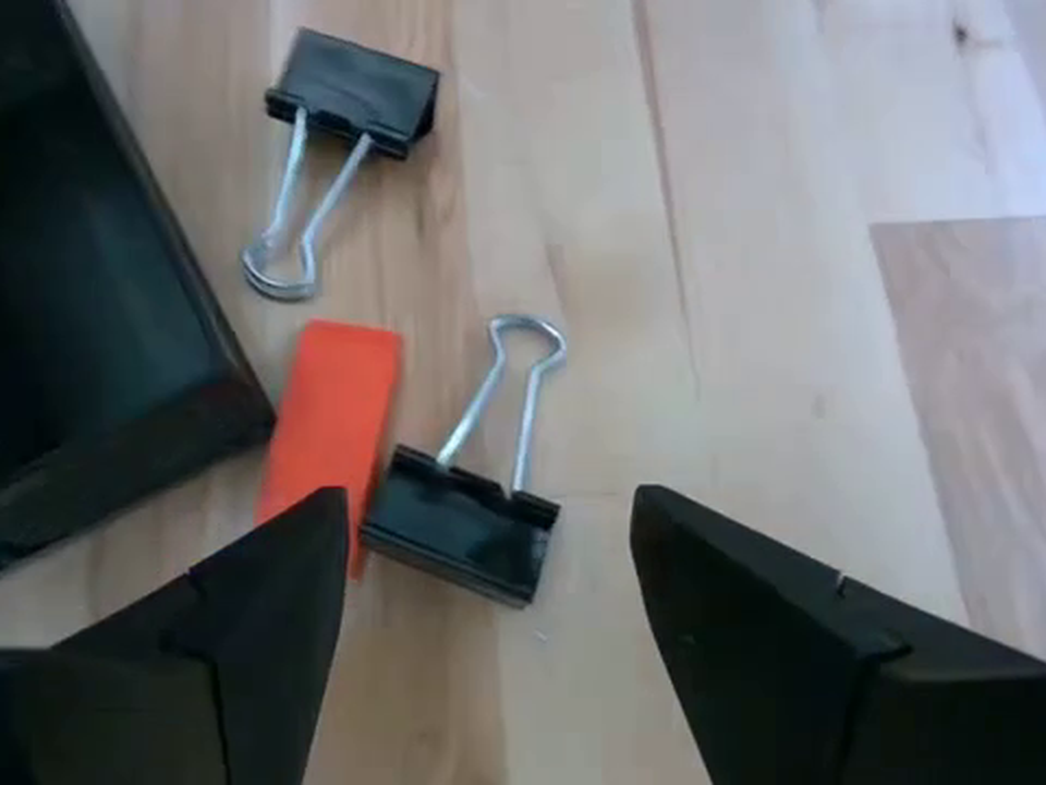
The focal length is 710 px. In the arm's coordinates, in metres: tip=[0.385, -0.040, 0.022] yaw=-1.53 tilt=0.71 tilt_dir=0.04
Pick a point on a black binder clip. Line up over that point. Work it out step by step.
Black binder clip: at (467, 520)
Spot straight below the gripper: (490, 539)
Offset right in the image ~ -0.004 m
Offset up in the image ~ 0.004 m
Image right, in the arm's axes = (cos(yaw), sin(yaw)) = (cos(-1.53), sin(-1.53)) = (0.041, -0.999)
Image up, in the arm's axes = (-sin(yaw), cos(yaw)) = (0.999, 0.041)
Move = offset right * image right + offset up * image up = -0.004 * (0.041, -0.999) + 0.004 * (0.999, 0.041) = (0.004, 0.004) m
Goal = tip + move = (0.385, -0.040) + (0.004, 0.004) = (0.389, -0.036) m
Length of the move = sqrt(0.004**2 + 0.004**2) = 0.006 m
Already lined up (within 0.02 m)? 0.006 < 0.02, so yes
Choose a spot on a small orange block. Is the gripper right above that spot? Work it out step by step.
Small orange block: at (327, 430)
Spot straight below the gripper: (490, 539)
Offset right in the image ~ -0.030 m
Offset up in the image ~ 0.021 m
Image right, in the arm's axes = (cos(yaw), sin(yaw)) = (cos(-1.53), sin(-1.53)) = (0.041, -0.999)
Image up, in the arm's axes = (-sin(yaw), cos(yaw)) = (0.999, 0.041)
Move = offset right * image right + offset up * image up = -0.030 * (0.041, -0.999) + 0.021 * (0.999, 0.041) = (0.020, 0.031) m
Goal = tip + move = (0.385, -0.040) + (0.020, 0.031) = (0.405, -0.009) m
Length of the move = sqrt(0.020**2 + 0.031**2) = 0.037 m
Lined up (within 0.02 m)? 0.037 >= 0.02, so no
